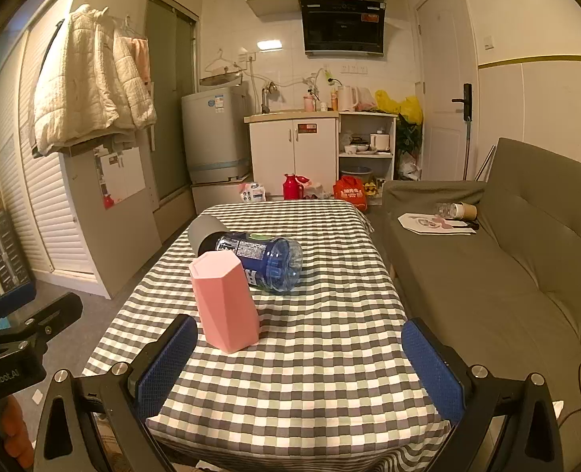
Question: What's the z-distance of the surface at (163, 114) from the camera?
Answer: It's 1.56 m away.

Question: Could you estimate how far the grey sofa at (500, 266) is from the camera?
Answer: It's roughly 0.64 m from the lens.

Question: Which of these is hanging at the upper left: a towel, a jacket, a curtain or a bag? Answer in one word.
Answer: jacket

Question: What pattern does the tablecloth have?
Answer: black and white checks

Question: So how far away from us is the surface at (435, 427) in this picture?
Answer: About 0.13 m.

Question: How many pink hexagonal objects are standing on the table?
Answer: one

